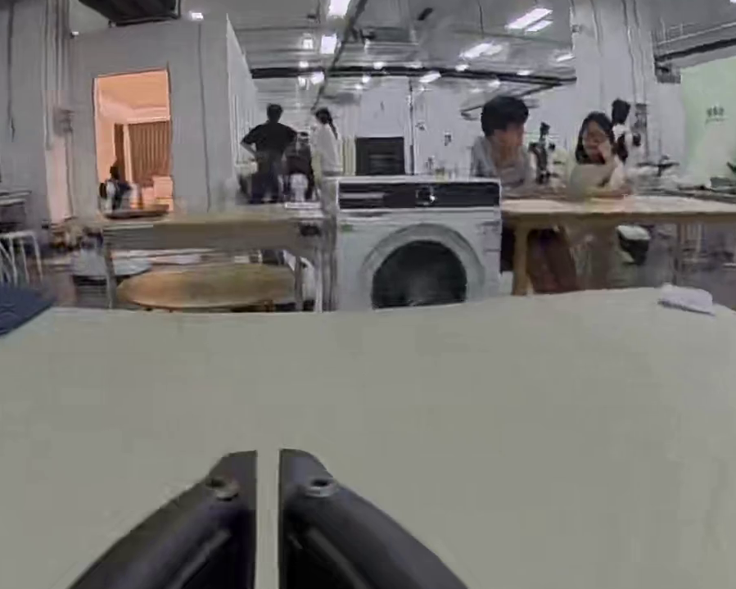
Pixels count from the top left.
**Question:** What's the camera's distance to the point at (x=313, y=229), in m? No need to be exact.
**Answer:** Around 1.68 metres.

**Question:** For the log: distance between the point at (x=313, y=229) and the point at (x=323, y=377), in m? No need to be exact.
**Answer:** roughly 1.03 metres

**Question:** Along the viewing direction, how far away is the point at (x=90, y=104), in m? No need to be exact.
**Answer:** Maybe 5.30 metres.

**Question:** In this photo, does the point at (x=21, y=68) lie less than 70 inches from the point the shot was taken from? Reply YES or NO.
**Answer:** NO.

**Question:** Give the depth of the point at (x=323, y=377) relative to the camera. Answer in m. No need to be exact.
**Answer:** Its depth is about 0.72 metres.

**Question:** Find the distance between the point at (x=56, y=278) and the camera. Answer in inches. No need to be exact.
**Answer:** That's 140 inches.

